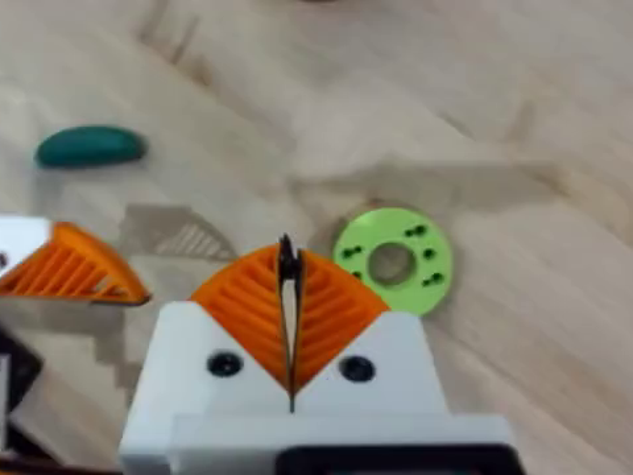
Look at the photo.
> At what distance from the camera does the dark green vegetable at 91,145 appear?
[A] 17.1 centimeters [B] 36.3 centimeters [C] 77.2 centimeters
[B] 36.3 centimeters
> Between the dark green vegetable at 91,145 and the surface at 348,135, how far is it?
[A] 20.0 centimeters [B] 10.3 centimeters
[A] 20.0 centimeters
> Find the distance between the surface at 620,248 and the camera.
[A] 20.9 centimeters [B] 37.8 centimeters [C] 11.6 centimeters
[B] 37.8 centimeters
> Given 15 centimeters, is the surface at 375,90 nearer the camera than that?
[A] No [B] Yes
[A] No
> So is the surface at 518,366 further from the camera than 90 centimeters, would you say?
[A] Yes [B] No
[B] No
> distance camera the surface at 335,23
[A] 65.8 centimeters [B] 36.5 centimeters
[B] 36.5 centimeters
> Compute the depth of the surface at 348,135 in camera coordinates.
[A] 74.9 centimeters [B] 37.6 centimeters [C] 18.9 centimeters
[B] 37.6 centimeters
